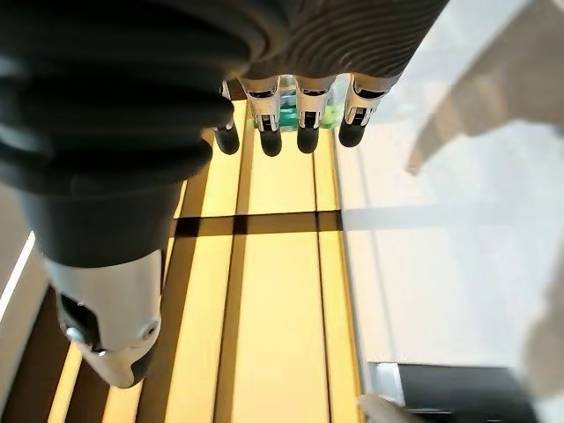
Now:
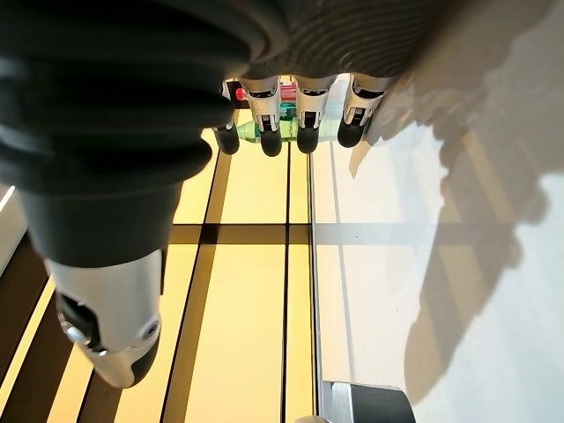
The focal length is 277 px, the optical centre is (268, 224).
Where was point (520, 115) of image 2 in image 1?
out of view
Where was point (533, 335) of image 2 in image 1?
out of view
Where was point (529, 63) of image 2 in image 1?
out of view
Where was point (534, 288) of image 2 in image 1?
out of view
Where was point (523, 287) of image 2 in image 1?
out of view
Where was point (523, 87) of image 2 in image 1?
out of view
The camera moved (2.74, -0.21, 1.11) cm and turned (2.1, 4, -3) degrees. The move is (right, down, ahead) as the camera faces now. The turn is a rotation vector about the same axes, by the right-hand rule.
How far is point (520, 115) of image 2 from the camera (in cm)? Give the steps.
In image 1: out of view, so can't triangulate
Depth by eye ≈ 6.3 cm
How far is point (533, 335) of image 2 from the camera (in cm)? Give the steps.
In image 1: out of view, so can't triangulate
Depth by eye ≈ 6.6 cm
